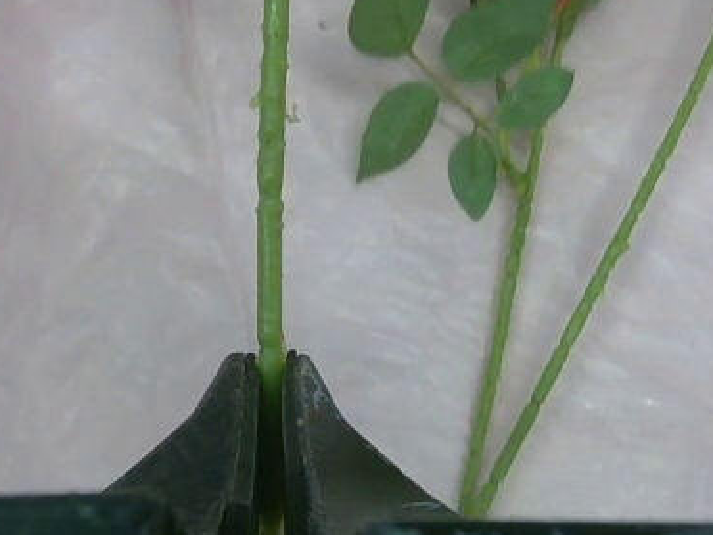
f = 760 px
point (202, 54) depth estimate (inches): 12.5
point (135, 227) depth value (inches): 11.8
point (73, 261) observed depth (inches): 11.8
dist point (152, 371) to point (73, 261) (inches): 2.2
